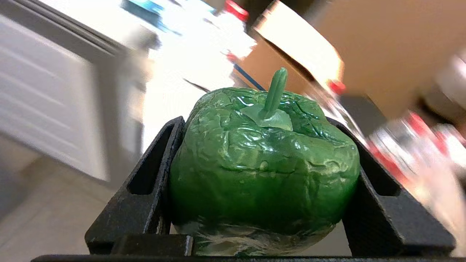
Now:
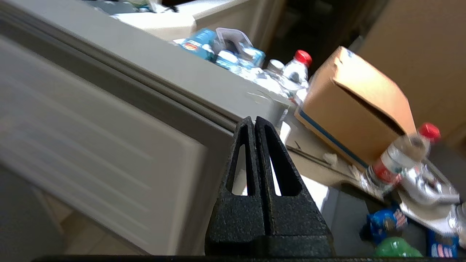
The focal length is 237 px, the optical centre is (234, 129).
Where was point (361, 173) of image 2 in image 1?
hidden
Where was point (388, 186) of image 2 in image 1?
hidden
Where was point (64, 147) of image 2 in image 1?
out of view
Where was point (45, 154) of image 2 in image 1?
out of view
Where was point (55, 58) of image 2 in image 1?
out of view
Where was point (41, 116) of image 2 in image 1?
out of view
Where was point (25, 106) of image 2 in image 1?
out of view
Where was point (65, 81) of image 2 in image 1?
out of view
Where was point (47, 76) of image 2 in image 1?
out of view
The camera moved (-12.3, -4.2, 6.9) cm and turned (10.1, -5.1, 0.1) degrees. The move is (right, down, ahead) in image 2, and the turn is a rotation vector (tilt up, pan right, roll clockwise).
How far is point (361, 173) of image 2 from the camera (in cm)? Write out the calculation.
In image 1: hidden, so can't triangulate
Depth by eye ~ 68.4 cm
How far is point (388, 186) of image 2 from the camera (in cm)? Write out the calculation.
In image 1: hidden, so can't triangulate
Depth by eye ~ 61.3 cm
